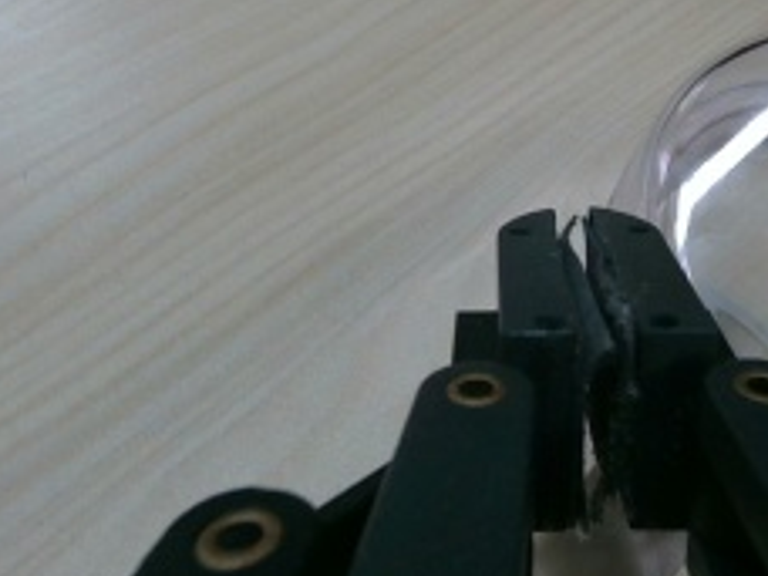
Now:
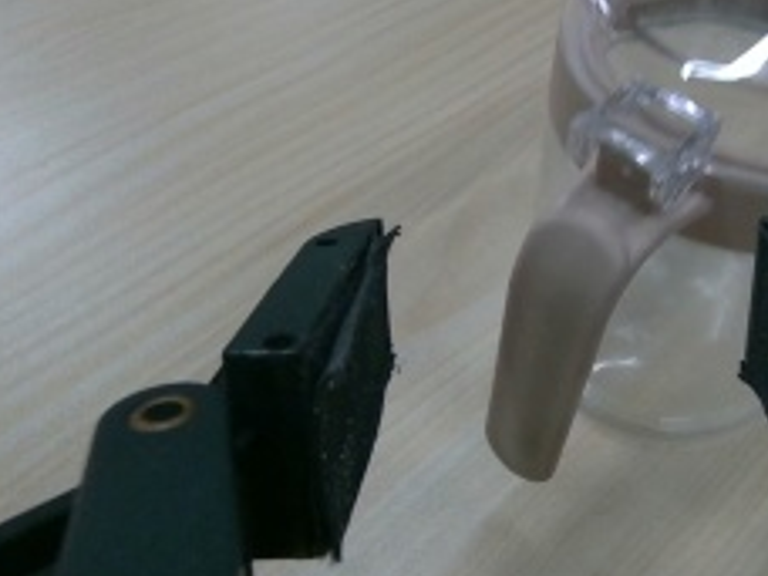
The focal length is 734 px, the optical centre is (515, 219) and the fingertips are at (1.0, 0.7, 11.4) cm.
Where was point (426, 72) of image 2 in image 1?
[447, 71]
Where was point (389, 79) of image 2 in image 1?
[405, 79]
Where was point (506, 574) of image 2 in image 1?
out of view
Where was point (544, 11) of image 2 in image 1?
out of view
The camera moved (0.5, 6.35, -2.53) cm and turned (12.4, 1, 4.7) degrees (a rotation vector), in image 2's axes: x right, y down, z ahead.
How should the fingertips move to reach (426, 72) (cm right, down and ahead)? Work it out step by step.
Same point in image 1: (447, 71)
Lens distortion: small
Corrected for the turn = (447, 71) rotated by (-12.4, -1, -4.7) degrees = (430, 238)
Parallax in y = 238 − 72 = 166 px
Pixels from centre = 238 − 219 = 19 px
Depth = (focal length × move down − pixels from centre × move ahead) ÷ parallax = (734 × 6.35 − 19 × (-2.53)) ÷ 166 = (4660.9 − (-48.07)) ÷ 166 = 4708.97 ÷ 166 = 28.4 cm
Right of the camera = (x − centre x) × depth ÷ focal length = (426 − 515) × 28.4 ÷ 734 = -3.4 cm
Down from the camera = (y − centre y) × depth ÷ focal length = (72 − 219) × 28.4 ÷ 734 = -5.7 cm
Offset = (right, down, depth) − fingertips = (-3.4, -5.7, 28.4) − (1.0, 0.7, 11.4) = (-4.4, -6.4, 17.0) cm
Between the fingers? no
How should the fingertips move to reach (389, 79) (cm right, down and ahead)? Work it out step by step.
Same point in image 1: (405, 79)
Lens distortion: small
Corrected for the turn = (405, 79) rotated by (-12.4, -1, -4.7) degrees = (389, 249)
Parallax in y = 249 − 79 = 170 px
Pixels from centre = 249 − 219 = 30 px
Depth = (focal length × move down − pixels from centre × move ahead) ÷ parallax = (734 × 6.35 − 30 × (-2.53)) ÷ 170 = (4660.9 − (-75.9)) ÷ 170 = 4736.8 ÷ 170 = 27.9 cm
Right of the camera = (x − centre x) × depth ÷ focal length = (389 − 515) × 27.9 ÷ 734 = -4.8 cm
Down from the camera = (y − centre y) × depth ÷ focal length = (79 − 219) × 27.9 ÷ 734 = -5.3 cm
Offset = (right, down, depth) − fingertips = (-4.8, -5.3, 27.9) − (1.0, 0.7, 11.4) = (-5.8, -6.0, 16.5) cm
Between the fingers? no
